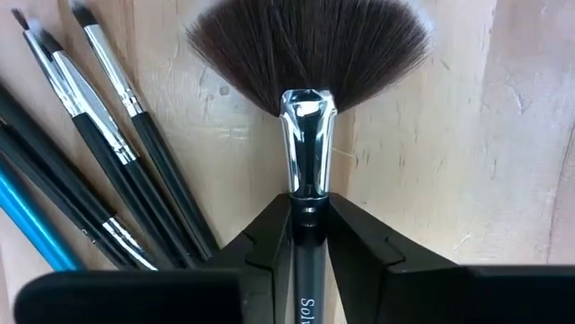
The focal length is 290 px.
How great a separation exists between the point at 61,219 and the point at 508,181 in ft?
0.556

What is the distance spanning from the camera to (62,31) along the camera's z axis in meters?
0.095

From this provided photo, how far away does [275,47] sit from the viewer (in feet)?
0.308

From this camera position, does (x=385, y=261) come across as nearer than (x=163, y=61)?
Yes

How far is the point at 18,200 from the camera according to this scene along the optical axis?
100 mm

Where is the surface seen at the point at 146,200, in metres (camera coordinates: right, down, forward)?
(-0.049, 0.013, 0.104)

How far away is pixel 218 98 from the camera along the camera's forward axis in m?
0.101

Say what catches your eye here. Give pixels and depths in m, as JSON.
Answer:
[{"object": "fan brush", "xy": [305, 54], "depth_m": 0.094}, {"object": "blue pencil", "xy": [37, 224], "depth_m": 0.102}]

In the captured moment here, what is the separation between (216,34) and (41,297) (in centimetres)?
8.4

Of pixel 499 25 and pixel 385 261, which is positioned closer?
pixel 385 261

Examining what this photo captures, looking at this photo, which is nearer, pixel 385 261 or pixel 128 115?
pixel 385 261

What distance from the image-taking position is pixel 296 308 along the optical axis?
0.109 meters

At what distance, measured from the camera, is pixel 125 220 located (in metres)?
0.110

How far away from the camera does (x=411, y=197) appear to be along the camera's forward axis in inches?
4.36

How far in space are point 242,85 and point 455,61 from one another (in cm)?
7.4

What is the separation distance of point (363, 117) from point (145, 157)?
7.9 centimetres

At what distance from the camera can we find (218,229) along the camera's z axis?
0.111 meters

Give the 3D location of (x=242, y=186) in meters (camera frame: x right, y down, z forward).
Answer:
(-0.016, 0.009, 0.108)
